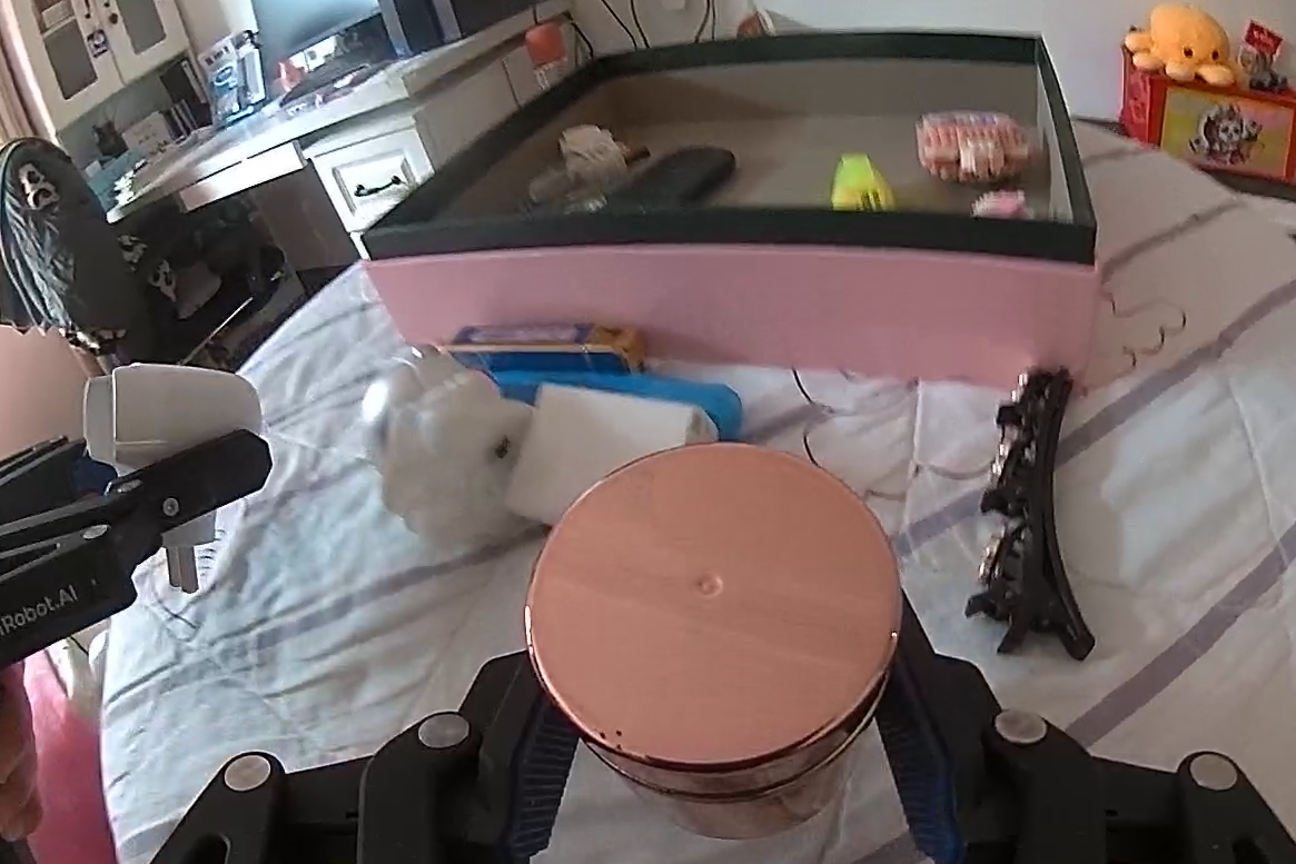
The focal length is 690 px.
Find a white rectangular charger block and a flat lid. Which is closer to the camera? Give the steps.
White rectangular charger block: at (605, 434), depth ≈ 18.7 cm
Flat lid: at (715, 612), depth ≈ 8.7 cm
Depths: 8.7 < 18.7
Answer: flat lid
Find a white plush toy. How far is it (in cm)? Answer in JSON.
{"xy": [439, 458], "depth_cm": 17.7}
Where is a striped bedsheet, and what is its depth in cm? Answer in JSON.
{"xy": [1240, 513], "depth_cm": 14.9}
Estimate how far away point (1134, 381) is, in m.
0.191
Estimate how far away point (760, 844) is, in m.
0.122
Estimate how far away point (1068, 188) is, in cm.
19.8
